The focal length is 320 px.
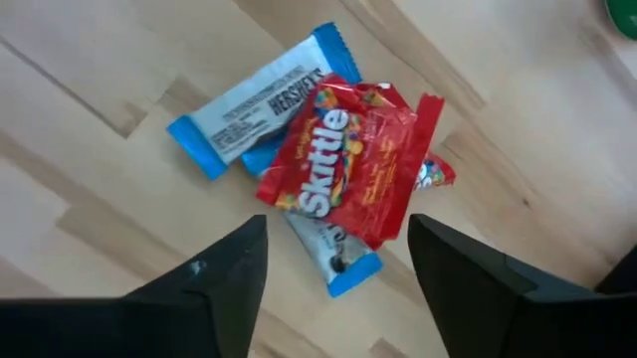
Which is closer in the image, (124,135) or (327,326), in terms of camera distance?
(124,135)

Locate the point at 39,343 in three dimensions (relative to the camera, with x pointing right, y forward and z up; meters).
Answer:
(-0.030, 0.035, -0.018)

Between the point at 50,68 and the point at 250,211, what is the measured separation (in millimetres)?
117

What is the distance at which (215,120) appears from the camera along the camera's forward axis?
15.2 cm

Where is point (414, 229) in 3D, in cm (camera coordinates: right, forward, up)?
(3.2, 10.6, -1.7)

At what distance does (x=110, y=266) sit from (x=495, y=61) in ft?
0.78

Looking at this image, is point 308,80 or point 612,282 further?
point 612,282

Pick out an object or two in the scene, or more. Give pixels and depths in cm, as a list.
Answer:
- wooden table (91, 200): 16.4 cm

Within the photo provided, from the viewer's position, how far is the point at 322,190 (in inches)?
5.85

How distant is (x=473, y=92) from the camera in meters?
0.18

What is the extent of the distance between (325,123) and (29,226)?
159mm

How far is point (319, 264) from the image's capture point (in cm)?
17.2

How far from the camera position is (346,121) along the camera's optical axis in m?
0.15

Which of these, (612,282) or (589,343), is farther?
(612,282)

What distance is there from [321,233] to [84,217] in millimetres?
123

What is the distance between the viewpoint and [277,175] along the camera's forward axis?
5.99 inches

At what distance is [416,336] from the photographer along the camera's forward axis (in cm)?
20.1

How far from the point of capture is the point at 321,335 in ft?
0.63
